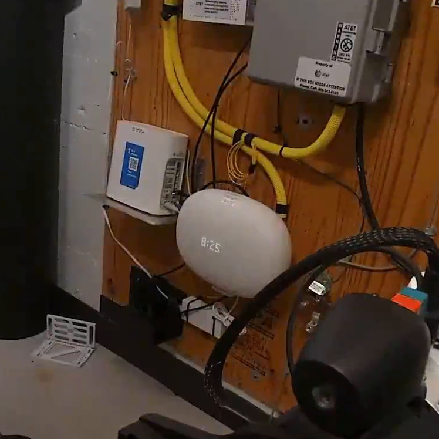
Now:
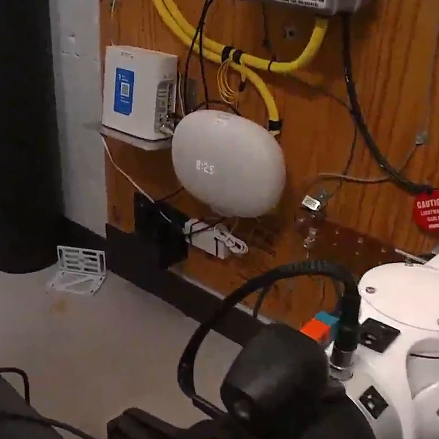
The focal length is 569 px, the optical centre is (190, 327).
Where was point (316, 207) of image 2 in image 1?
[320, 292]
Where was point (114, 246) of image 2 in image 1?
[107, 318]
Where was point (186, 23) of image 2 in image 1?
[199, 104]
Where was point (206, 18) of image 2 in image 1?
[220, 101]
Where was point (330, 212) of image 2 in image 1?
[334, 298]
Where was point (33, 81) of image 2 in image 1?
[40, 150]
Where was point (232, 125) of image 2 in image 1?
[240, 205]
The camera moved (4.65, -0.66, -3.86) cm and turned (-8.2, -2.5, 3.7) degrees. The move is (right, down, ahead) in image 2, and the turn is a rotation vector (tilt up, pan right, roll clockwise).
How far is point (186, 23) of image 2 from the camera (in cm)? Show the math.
Match in image 1: (199, 104)
Lens distortion: too large to triangulate
Estimated depth ≈ 120.3 cm
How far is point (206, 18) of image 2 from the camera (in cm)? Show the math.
Match in image 1: (220, 101)
Lens distortion: too large to triangulate
Estimated depth ≈ 116.7 cm
